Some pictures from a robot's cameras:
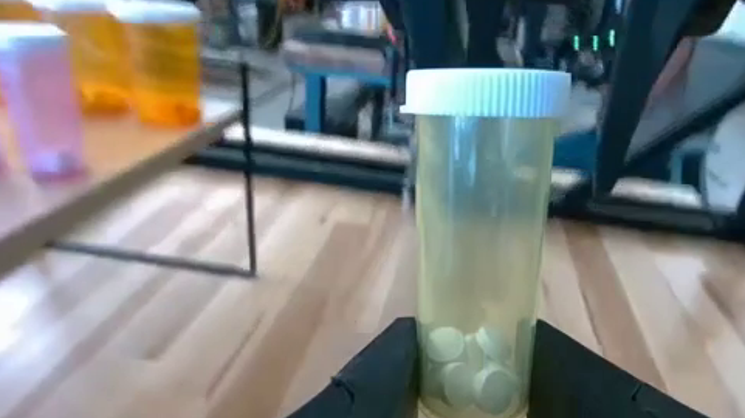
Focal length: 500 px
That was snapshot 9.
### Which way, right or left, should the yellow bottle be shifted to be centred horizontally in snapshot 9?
right

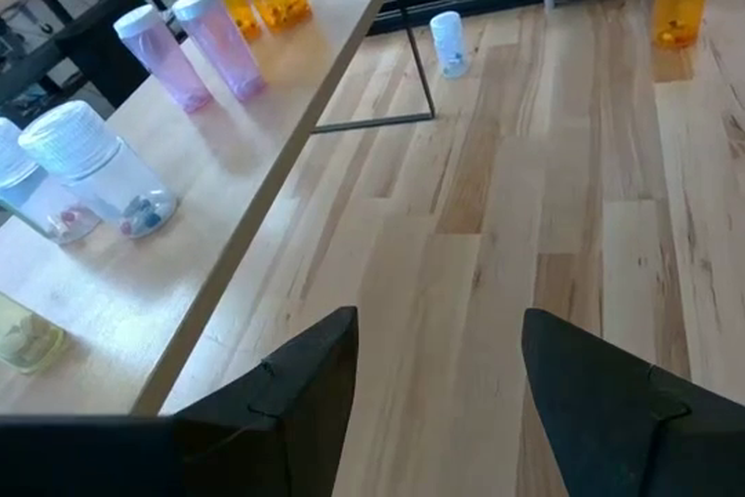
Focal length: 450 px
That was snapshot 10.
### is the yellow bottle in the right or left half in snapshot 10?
right

